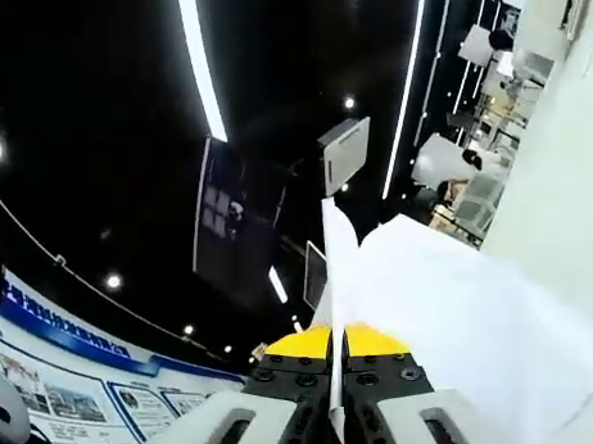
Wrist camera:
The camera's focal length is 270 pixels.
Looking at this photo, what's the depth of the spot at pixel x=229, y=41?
Close to 1932 millimeters.
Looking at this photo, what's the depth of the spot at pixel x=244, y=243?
Close to 918 millimeters.
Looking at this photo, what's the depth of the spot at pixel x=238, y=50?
Close to 2041 millimeters.
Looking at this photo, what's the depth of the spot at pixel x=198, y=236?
Close to 1026 millimeters.
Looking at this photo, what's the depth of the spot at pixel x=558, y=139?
Close to 253 millimeters.
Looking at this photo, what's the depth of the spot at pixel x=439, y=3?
Close to 3152 millimeters.
